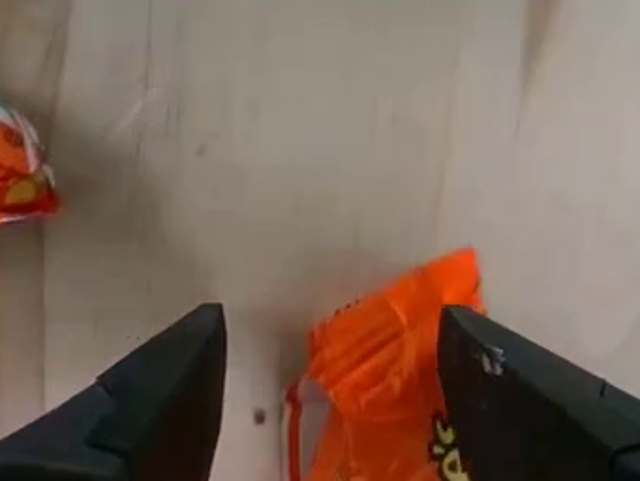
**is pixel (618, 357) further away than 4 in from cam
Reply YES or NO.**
YES

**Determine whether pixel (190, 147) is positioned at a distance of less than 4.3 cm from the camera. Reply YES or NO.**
NO

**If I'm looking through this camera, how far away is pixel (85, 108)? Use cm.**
~9.8 cm

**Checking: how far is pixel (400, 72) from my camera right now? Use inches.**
~4.7 in

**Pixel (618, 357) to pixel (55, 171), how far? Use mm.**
~143 mm

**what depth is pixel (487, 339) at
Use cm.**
~9.0 cm

